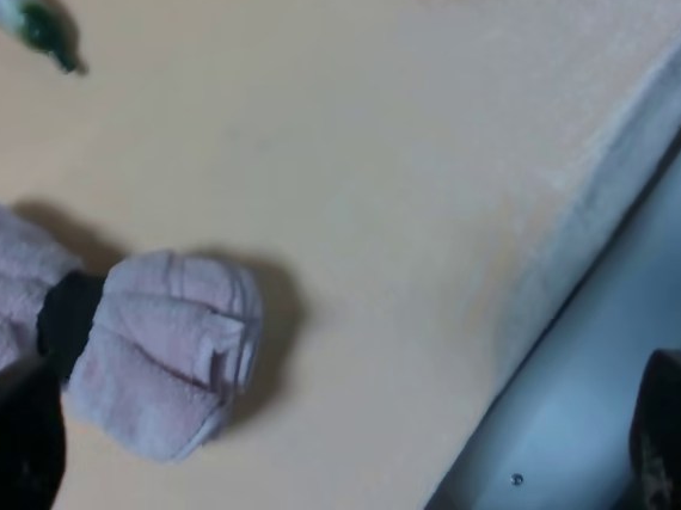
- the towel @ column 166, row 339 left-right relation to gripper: left
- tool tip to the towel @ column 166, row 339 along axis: 187 mm
